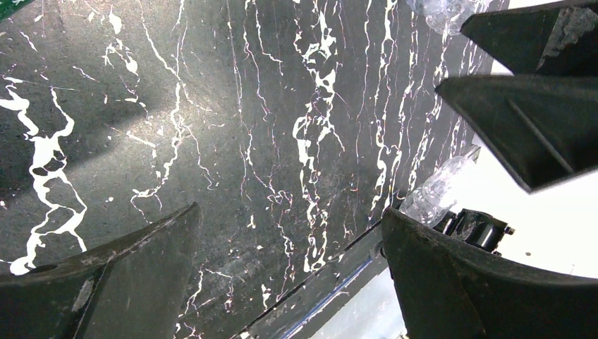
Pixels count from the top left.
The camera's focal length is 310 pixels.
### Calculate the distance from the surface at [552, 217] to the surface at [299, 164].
They're about 0.695 m apart.

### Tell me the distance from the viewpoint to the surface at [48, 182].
Close to 0.162 m.

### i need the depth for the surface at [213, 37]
About 0.196 m from the camera.

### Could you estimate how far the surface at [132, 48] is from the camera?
0.167 m or so.

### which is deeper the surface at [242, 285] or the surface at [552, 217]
The surface at [552, 217] is the more distant one.

